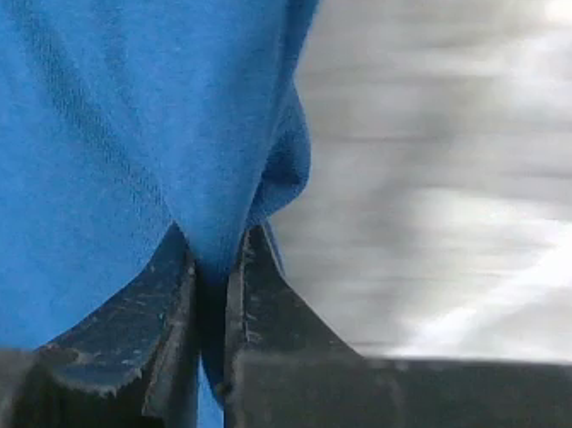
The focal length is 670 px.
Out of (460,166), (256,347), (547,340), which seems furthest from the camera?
(547,340)

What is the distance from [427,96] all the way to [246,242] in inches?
2.81

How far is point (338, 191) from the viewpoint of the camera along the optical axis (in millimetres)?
186

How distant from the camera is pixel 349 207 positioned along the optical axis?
0.19m

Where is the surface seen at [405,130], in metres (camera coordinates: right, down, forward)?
(0.031, -0.022, 0.174)

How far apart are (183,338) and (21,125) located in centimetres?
12.6

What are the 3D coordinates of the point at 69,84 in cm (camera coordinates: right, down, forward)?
(-5.9, -3.5, 17.7)

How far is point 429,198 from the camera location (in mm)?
182

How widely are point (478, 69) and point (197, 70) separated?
69mm

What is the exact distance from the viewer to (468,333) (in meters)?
0.20

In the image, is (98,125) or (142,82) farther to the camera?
(98,125)

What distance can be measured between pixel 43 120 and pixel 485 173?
12.1 centimetres

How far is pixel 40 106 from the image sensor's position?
0.18 metres

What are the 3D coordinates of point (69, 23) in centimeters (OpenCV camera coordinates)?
(-5.6, -4.9, 16.6)

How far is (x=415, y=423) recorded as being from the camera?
1.30 inches

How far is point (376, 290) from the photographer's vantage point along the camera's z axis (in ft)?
0.65

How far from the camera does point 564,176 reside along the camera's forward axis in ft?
0.57

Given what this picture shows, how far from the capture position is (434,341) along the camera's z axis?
8.04 inches

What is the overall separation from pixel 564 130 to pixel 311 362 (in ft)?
0.50

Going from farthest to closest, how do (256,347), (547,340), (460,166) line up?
(547,340), (460,166), (256,347)

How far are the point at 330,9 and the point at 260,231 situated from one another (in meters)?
0.06

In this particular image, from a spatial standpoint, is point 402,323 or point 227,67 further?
point 402,323

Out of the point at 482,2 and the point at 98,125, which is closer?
the point at 482,2
